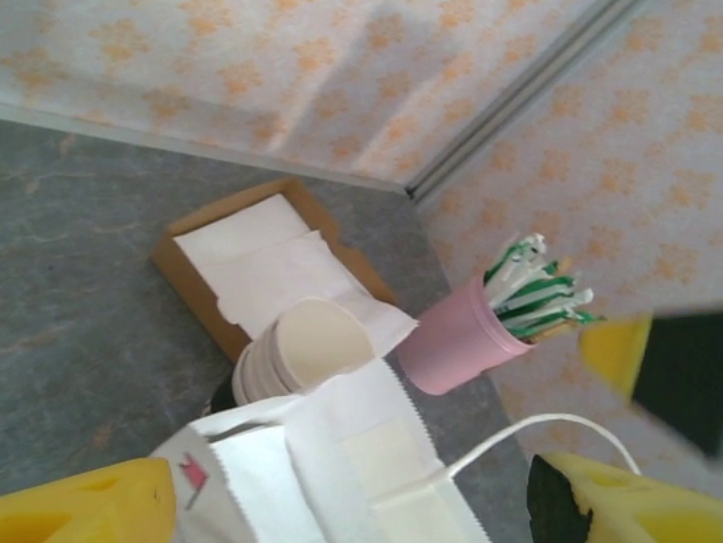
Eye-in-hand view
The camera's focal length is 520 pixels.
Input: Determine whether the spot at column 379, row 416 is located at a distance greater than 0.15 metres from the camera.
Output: Yes.
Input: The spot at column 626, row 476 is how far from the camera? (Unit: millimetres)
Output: 79 millimetres.
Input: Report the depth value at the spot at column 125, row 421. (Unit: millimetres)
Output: 437 millimetres.
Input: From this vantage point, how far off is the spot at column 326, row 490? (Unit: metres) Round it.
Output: 0.32 metres.
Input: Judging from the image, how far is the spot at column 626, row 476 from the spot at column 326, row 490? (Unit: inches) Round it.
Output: 11 inches.
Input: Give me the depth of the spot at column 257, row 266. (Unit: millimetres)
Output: 593 millimetres.
